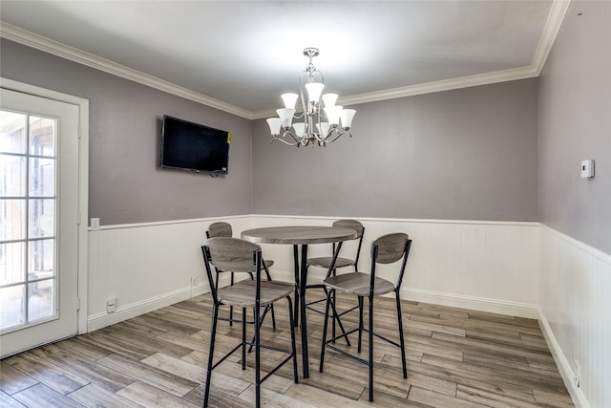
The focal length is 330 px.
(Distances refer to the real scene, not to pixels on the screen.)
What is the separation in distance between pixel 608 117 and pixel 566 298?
4.09 ft

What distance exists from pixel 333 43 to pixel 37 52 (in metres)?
2.34

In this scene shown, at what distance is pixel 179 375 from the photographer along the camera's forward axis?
86.5 inches

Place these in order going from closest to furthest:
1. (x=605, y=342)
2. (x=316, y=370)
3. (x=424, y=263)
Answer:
(x=605, y=342) < (x=316, y=370) < (x=424, y=263)

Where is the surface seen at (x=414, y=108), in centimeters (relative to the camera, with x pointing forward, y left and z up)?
(372, -125, 109)

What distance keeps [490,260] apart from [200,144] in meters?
3.48

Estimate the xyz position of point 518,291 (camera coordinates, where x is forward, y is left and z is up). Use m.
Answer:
(3.28, -2.16, -0.89)

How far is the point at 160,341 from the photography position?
272 centimetres

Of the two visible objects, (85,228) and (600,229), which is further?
(85,228)

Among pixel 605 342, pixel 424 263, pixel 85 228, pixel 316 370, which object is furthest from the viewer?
pixel 424 263

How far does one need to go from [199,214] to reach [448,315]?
3.03 m

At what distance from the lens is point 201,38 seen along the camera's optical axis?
256cm

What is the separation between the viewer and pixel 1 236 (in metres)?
2.37

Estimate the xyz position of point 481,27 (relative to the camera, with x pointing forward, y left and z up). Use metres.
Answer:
(2.41, -1.31, 1.31)

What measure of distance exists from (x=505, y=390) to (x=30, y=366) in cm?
321

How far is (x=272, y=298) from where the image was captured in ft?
6.36

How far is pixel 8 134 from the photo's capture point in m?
2.39

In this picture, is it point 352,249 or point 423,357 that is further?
point 352,249

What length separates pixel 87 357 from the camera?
2.44m

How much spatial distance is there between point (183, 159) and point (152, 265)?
1.22 metres

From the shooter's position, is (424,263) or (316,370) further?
(424,263)

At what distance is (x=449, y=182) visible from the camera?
3574mm

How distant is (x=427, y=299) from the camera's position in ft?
12.1
